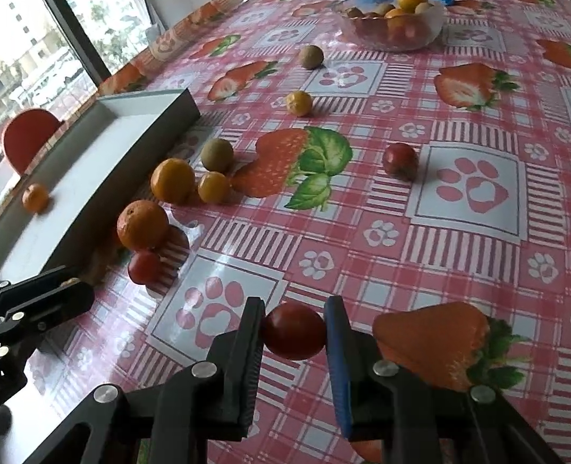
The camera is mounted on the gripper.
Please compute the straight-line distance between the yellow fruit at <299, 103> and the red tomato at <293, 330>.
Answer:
About 8 inches.
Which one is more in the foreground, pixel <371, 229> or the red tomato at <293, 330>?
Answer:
The red tomato at <293, 330>.
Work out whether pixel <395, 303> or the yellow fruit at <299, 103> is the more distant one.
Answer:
The yellow fruit at <299, 103>.
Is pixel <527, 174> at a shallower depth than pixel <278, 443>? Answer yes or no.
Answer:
No.
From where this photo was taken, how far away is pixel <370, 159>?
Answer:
About 9 inches.
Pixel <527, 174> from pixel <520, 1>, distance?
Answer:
About 17 inches.
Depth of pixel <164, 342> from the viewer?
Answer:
About 7 inches.
